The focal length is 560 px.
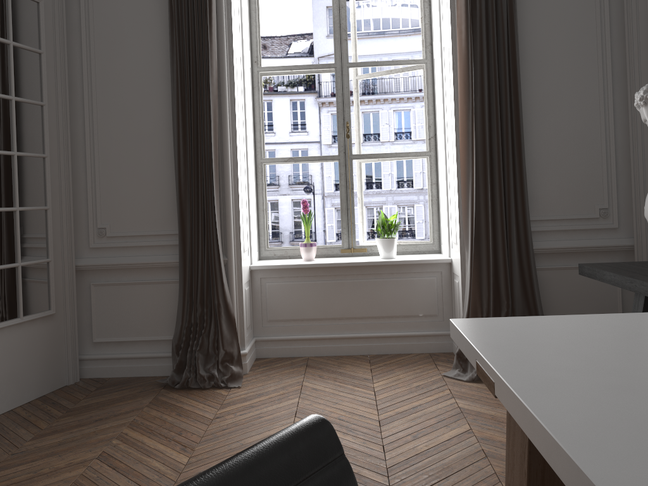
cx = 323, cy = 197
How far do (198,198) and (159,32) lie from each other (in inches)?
46.4

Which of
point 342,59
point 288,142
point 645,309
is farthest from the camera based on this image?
point 288,142

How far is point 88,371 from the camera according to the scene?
3819 millimetres

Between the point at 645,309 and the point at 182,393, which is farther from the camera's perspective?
the point at 182,393

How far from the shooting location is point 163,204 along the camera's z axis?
12.6 feet

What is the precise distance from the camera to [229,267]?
376cm

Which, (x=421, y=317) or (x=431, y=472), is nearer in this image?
(x=431, y=472)

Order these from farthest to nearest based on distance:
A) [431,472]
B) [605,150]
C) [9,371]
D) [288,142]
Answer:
[288,142] → [605,150] → [9,371] → [431,472]

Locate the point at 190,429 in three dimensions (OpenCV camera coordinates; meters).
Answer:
(-0.69, 1.19, 2.88)

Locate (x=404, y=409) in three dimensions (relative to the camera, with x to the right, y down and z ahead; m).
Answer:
(0.44, 1.15, 3.04)

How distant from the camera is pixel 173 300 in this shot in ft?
12.6

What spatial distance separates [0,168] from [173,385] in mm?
1667

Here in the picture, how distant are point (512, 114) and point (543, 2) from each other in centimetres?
80

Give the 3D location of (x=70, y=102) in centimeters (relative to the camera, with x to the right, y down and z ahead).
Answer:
(-175, -65, 386)

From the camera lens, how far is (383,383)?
346 centimetres

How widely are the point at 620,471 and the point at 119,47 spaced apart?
3.84 metres

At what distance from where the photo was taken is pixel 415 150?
7266 millimetres

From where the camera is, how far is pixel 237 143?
12.6 feet

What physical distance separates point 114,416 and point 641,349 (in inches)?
107

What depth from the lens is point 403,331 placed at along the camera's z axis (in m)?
4.12

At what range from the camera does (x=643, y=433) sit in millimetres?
912

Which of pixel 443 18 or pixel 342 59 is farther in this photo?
pixel 342 59

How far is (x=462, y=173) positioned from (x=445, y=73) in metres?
0.80
